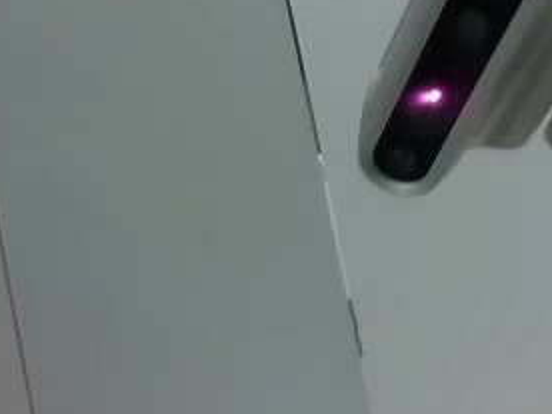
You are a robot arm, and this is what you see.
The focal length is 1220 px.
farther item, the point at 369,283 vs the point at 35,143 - The point at 369,283
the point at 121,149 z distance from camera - 71.8 cm
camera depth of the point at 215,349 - 78.7 cm
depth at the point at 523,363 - 93.2 cm
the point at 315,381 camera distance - 90.7 cm
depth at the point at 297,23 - 94.9 cm
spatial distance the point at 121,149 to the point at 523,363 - 37.5 cm
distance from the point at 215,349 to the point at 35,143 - 20.9 cm
